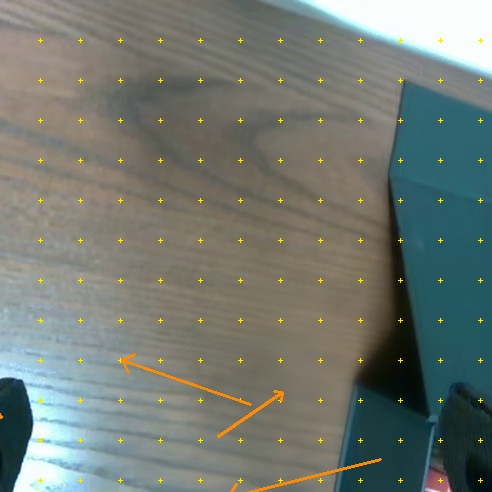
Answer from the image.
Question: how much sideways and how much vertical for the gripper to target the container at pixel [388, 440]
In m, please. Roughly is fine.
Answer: right 0.10 / down 0.17

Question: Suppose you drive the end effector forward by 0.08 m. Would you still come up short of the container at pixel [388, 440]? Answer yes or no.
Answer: Yes

